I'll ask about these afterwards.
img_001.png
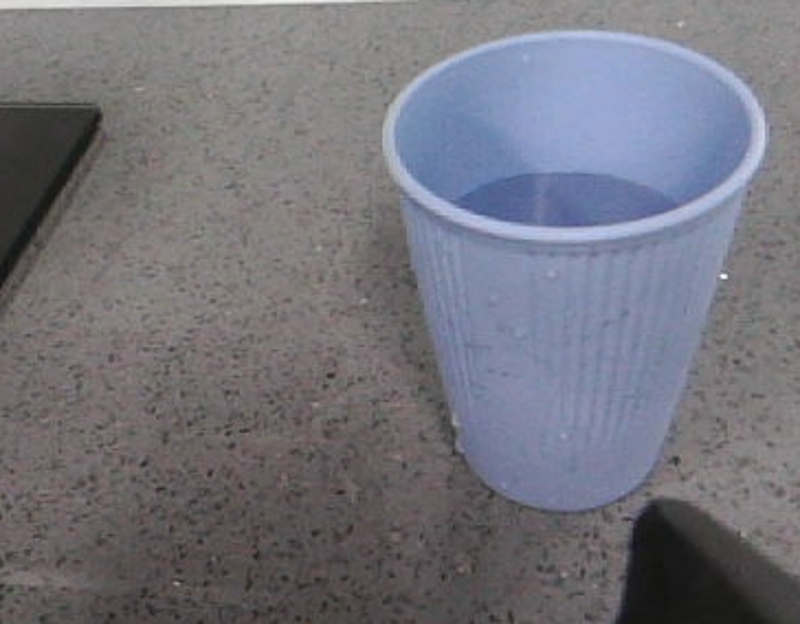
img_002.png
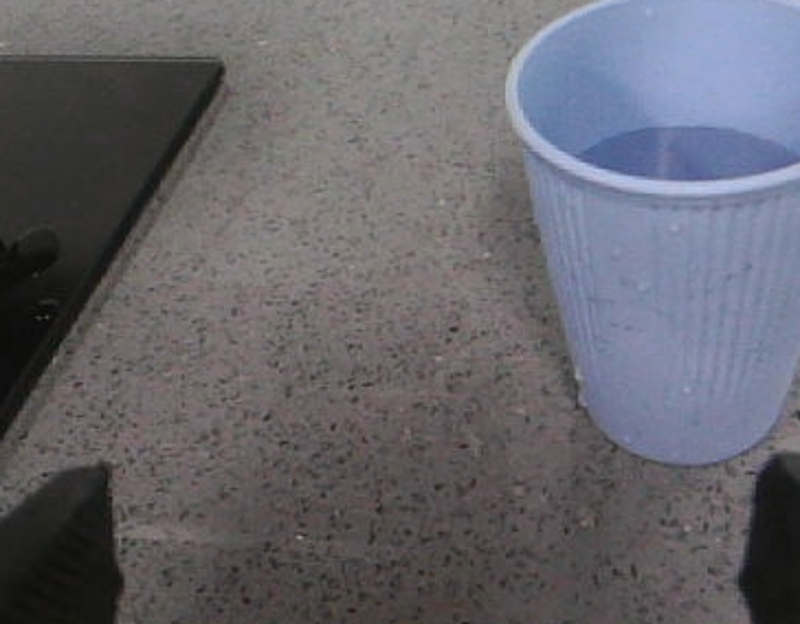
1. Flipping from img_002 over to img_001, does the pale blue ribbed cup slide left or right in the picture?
left
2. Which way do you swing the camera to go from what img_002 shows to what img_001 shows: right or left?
right
